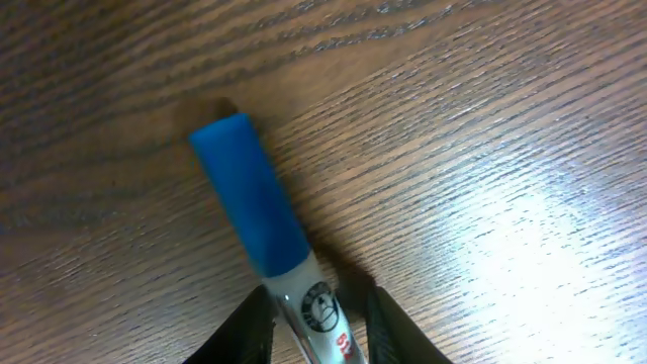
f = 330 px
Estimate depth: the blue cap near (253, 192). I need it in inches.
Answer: 3.0 in
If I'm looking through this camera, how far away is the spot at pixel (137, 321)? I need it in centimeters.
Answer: 10.0 cm
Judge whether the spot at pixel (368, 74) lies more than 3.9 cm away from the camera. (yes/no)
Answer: yes
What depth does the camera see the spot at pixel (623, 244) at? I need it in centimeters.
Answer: 9.2 cm
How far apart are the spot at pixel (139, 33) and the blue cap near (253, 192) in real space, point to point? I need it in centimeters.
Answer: 4.9 cm
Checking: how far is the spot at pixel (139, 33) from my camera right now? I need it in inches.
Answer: 3.2 in
